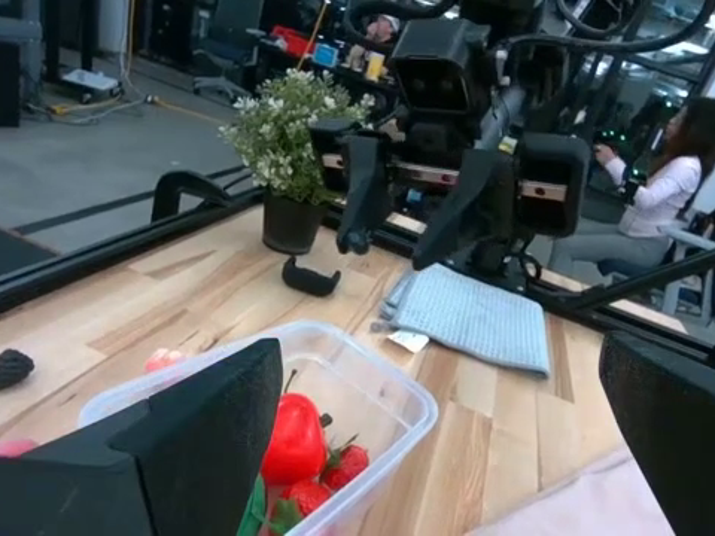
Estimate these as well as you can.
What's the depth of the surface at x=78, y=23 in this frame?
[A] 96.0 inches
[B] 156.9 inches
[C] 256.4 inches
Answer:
B
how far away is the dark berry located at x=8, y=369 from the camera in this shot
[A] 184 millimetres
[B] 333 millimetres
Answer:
B
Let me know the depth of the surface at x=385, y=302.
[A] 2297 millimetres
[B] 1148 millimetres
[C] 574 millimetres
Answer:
C
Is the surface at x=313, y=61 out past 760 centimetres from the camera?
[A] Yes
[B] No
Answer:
B
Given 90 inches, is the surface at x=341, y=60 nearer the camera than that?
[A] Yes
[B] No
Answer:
B
